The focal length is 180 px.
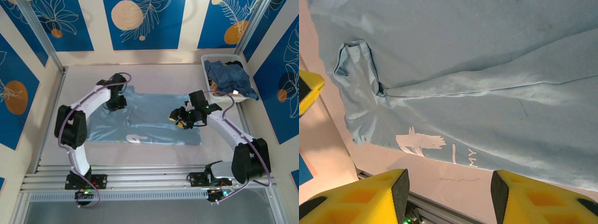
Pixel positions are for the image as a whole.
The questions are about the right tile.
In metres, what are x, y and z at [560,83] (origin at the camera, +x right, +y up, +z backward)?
(0.089, 0.022, -0.143)

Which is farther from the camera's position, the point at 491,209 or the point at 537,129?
the point at 491,209

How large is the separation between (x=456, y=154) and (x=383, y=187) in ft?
0.65

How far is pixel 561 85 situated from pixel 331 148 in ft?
2.59

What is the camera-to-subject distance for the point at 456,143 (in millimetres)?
254

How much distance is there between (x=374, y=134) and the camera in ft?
1.44

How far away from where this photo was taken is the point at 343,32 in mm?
346

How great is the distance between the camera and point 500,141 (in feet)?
0.66

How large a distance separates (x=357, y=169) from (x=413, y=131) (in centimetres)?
56.3

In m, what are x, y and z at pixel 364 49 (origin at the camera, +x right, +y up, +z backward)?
(-0.143, 0.107, -0.313)

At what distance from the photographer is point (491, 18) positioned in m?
0.16

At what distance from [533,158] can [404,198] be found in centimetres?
14.5

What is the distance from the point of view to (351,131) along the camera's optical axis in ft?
1.55

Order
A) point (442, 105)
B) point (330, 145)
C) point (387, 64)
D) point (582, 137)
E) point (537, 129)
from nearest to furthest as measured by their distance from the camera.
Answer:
point (582, 137), point (537, 129), point (442, 105), point (387, 64), point (330, 145)

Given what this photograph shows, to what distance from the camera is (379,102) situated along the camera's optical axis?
0.36 metres

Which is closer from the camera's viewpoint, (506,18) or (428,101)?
(506,18)

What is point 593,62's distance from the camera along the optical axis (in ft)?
0.41

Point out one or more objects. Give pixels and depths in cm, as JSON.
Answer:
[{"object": "white lettering", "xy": [473, 152], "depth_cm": 23.9}]
